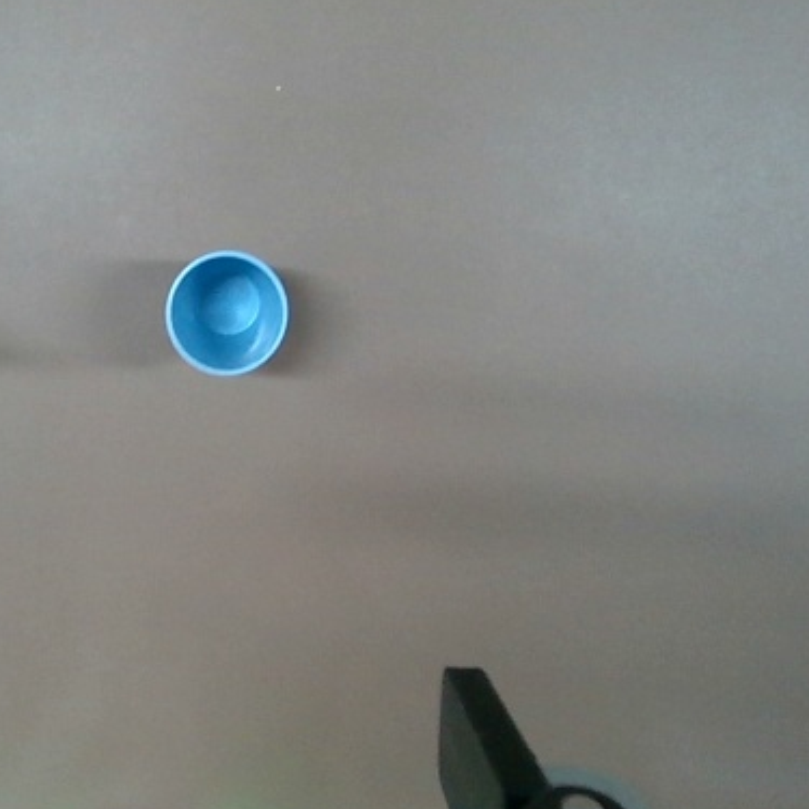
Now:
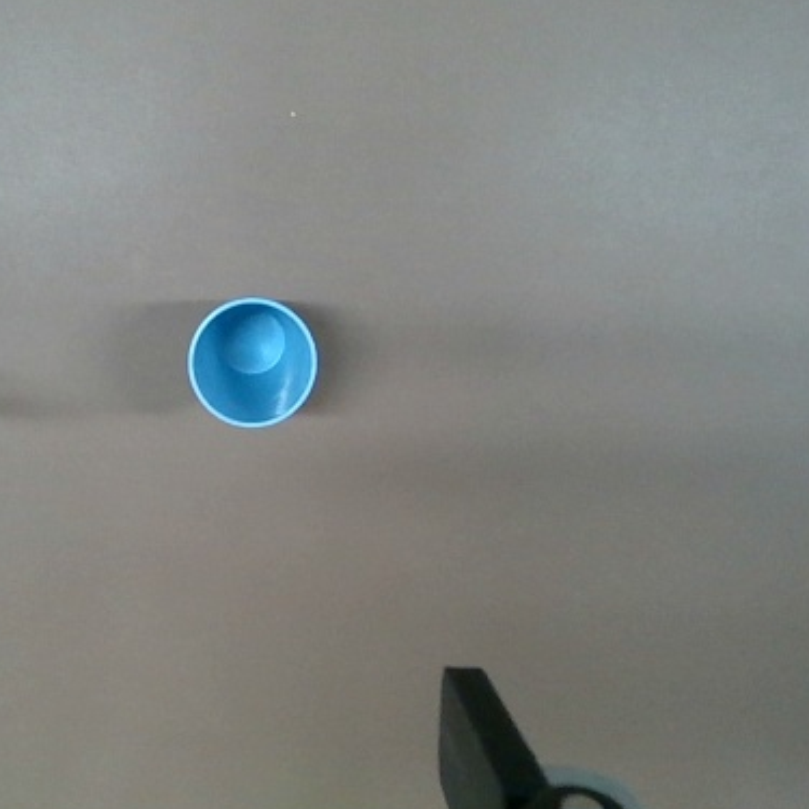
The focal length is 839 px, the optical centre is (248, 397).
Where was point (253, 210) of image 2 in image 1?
[236, 177]
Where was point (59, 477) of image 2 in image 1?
[37, 425]
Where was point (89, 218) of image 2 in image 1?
[79, 176]
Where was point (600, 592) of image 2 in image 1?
[549, 562]
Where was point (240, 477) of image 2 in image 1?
[211, 433]
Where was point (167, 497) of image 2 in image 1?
[140, 449]
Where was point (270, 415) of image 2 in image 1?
[242, 364]
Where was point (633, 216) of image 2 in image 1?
[593, 203]
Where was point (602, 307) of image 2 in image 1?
[562, 288]
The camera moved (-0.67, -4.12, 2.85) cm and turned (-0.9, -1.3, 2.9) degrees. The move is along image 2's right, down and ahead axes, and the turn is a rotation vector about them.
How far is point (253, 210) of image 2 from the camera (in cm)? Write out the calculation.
Same point in image 1: (236, 177)
Lens distortion: small
Without the rotation = (236, 177) rotated by (0.9, 1.3, -2.9) degrees = (244, 163)
Disparity in y = 163 - 210 = -47 px
Pixels from centre = 163 - 397 = -234 px
Depth = (focal length * move down - pixels from centre * move ahead) / disparity = (839 * (-4.12) - (-234) * 2.85) / (-47) = (-3456.68 - (-666.9)) / (-47) = -2789.78 / (-47) = 59.4 cm
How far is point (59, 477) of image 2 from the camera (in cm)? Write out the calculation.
Same point in image 1: (37, 425)
Lens distortion: small
Without the rotation = (37, 425) rotated by (0.9, 1.3, -2.9) degrees = (59, 422)
Disparity in y = 422 - 477 = -55 px
Pixels from centre = 422 - 397 = 25 px
Depth = (focal length * move down - pixels from centre * move ahead) / disparity = (839 * (-4.12) - 25 * 2.85) / (-55) = (-3456.68 - 71.25) / (-55) = -3527.93 / (-55) = 64.1 cm
